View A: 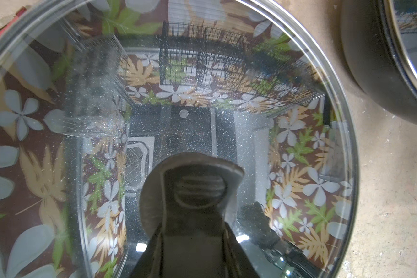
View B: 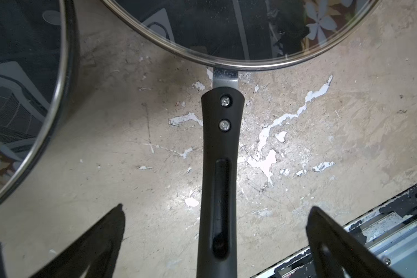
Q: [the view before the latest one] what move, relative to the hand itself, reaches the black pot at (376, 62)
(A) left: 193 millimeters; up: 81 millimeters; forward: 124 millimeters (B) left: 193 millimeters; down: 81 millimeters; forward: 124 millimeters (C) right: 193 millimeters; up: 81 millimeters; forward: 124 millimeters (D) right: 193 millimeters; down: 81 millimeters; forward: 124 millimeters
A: (C)
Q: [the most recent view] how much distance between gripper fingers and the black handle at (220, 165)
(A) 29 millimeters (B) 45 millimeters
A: (B)
